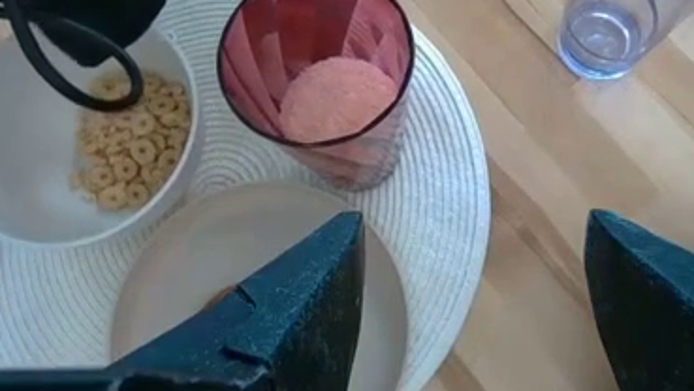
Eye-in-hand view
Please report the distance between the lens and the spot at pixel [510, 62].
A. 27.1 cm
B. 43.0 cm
B
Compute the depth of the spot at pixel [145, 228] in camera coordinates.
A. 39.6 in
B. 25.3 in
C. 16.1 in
C
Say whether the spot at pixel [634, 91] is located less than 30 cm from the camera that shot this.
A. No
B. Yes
A
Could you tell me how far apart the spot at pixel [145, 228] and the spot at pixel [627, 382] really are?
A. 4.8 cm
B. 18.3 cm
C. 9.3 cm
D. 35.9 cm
D
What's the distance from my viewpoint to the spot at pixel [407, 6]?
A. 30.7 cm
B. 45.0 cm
B
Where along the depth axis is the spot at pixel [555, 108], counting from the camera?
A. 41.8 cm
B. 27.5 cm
A
